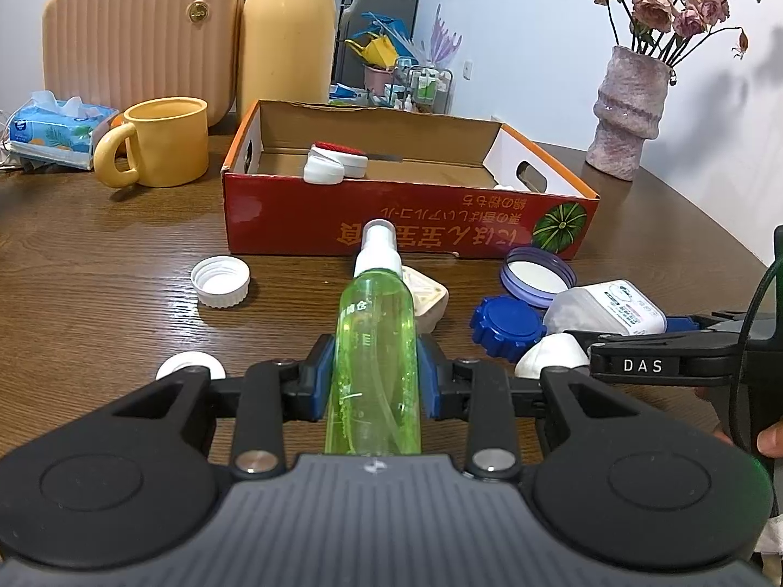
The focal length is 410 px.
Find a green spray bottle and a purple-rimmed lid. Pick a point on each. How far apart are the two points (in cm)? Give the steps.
Green spray bottle: at (373, 414), depth ≈ 11.6 cm
Purple-rimmed lid: at (534, 274), depth ≈ 33.8 cm
Difference in the image plane ≈ 14.1 cm
Depth difference = 33.8 - 11.6 = 22.2 cm
Straight-line distance = √(difference in the image plane² + depth difference²) = √(14.1² + 22.2²) = 26.3 cm
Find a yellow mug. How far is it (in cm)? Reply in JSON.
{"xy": [162, 132], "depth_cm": 35.4}
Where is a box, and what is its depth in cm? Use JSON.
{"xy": [440, 198], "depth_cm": 30.5}
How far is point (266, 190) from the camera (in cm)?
27.9
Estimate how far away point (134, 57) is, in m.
0.44
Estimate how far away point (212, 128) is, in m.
0.56
